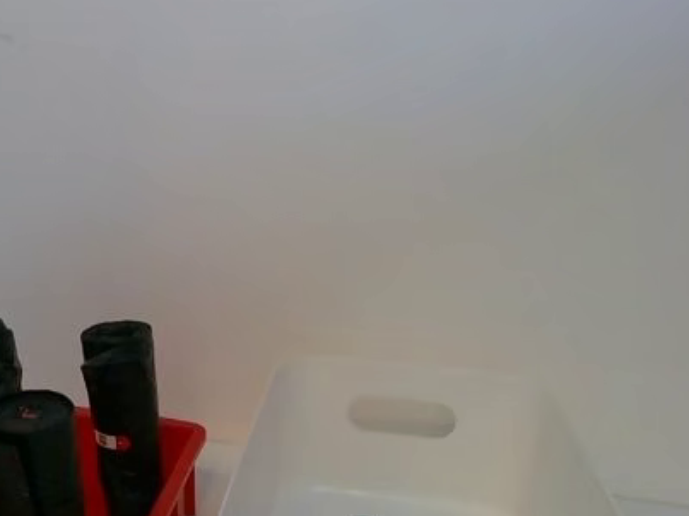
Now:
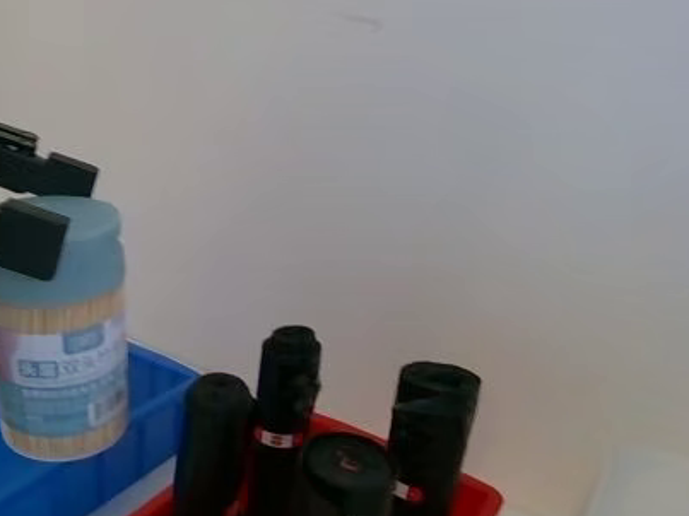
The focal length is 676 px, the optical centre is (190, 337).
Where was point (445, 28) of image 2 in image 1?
[66, 36]
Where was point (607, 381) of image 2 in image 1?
[267, 313]
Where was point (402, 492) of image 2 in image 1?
[111, 444]
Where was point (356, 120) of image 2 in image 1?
[12, 128]
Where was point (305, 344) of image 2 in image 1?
out of view
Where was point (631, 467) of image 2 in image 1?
[294, 375]
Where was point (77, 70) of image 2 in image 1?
out of view
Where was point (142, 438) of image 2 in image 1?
out of view
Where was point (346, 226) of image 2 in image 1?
[28, 227]
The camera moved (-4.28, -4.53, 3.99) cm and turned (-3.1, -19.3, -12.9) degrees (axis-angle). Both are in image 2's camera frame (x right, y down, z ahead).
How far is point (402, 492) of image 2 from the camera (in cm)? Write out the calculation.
Same point in image 1: (111, 444)
Lens distortion: small
Without the rotation = (111, 444) rotated by (3.1, 19.3, 12.9) degrees = (321, 413)
Parallax in x = 321 - 402 = -81 px
Pixels from centre = 321 - 190 = 131 px
Depth = (focal length * move right - pixels from centre * move ahead) / parallax = (676 * (-4.28) - 131 * 3.99) / (-81) = (-2893.28 - 522.69) / (-81) = -3415.97 / (-81) = 42.2 cm
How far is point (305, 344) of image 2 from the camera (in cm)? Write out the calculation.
Same point in image 1: out of view, so can't triangulate
Depth: about 43.2 cm
